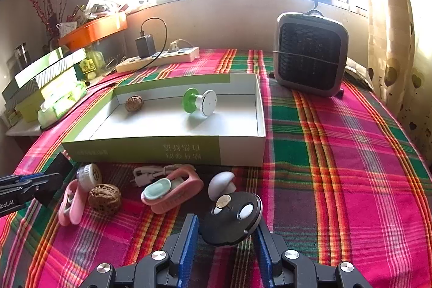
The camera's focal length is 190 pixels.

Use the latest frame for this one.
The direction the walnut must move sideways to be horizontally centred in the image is right.
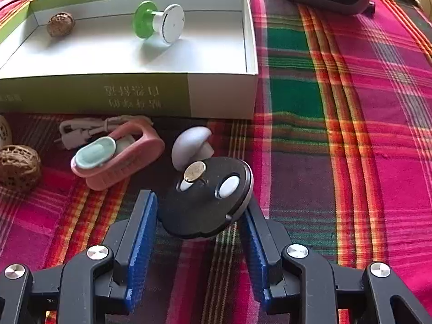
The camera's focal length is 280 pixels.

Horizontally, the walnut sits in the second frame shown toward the left.
